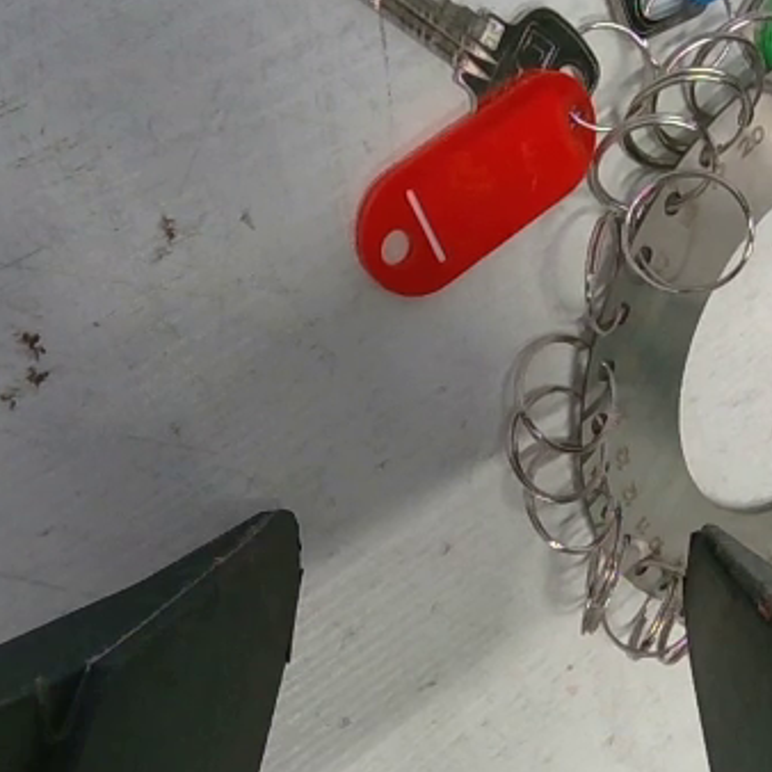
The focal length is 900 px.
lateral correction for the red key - 3 millimetres right
